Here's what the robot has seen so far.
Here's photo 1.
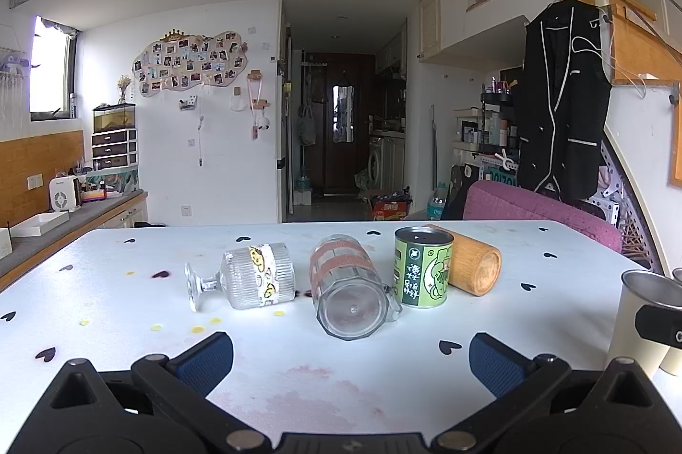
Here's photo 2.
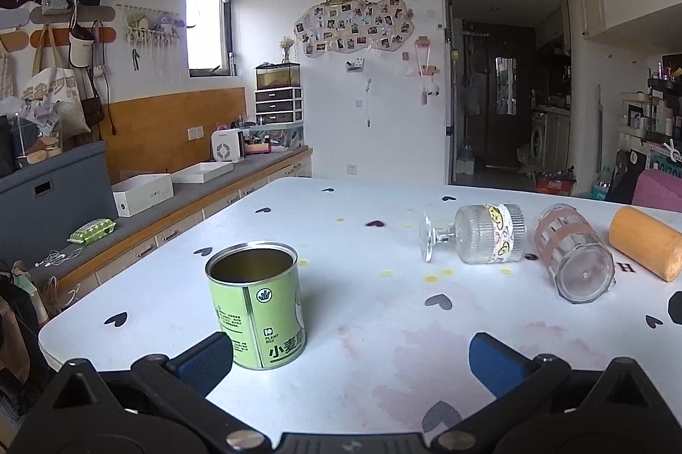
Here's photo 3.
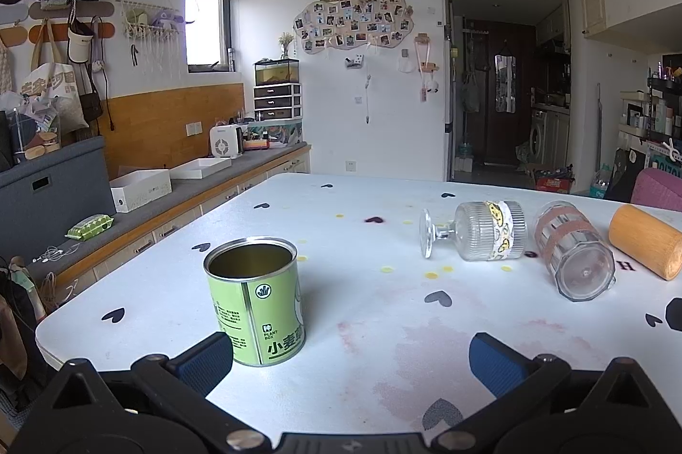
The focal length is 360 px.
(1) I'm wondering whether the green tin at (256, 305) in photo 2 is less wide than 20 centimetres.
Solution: Yes
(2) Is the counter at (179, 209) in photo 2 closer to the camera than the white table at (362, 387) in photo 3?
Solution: No
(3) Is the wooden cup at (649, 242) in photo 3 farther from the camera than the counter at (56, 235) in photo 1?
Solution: No
